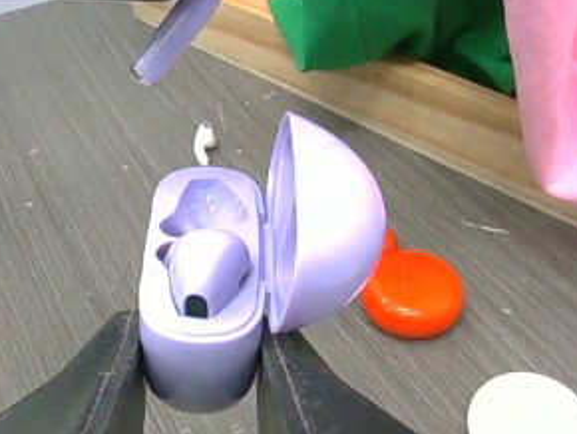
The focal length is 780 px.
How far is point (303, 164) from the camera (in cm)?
12.4
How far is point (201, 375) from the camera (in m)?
0.123
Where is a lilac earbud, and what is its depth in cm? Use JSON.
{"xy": [207, 259], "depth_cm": 12.3}
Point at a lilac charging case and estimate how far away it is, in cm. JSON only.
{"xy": [313, 233], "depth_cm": 11.7}
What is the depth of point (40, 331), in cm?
40.1
